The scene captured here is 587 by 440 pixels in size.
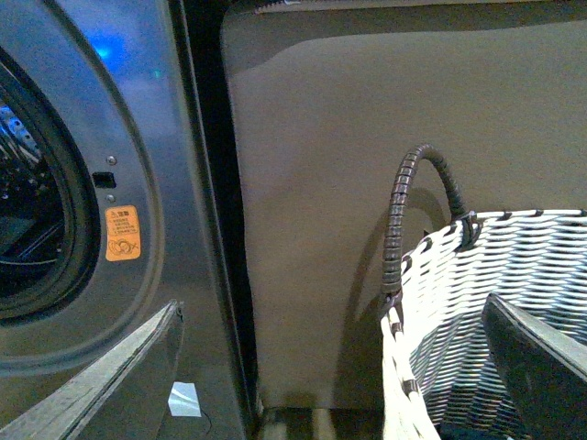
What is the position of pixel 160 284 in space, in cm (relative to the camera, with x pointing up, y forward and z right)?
(-6.3, 38.2, -13.9)

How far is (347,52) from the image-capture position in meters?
0.278

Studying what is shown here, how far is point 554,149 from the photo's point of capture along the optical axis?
0.307 metres

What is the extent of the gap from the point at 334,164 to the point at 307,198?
4.2 cm

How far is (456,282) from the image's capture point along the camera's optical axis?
13.90 inches

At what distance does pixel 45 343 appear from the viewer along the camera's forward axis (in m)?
0.444

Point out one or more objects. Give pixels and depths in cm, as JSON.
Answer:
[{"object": "white woven basket", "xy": [477, 266], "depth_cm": 35.3}, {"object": "beige cabinet", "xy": [367, 183], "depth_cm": 33.3}]

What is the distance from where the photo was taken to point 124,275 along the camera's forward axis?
0.384 metres

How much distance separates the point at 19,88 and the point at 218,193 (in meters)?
0.179

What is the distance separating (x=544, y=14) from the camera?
260 mm

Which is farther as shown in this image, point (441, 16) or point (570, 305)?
point (570, 305)

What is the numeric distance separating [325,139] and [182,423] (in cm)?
44.3

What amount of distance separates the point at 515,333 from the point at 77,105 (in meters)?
0.330

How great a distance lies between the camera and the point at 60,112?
0.973 ft

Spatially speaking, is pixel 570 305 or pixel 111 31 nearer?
pixel 111 31

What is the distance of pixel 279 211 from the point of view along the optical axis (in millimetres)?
356

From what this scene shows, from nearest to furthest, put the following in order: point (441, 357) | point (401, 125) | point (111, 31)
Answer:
1. point (111, 31)
2. point (401, 125)
3. point (441, 357)

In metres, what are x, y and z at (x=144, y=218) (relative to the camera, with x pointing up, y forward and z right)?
(0.006, 0.345, -0.142)
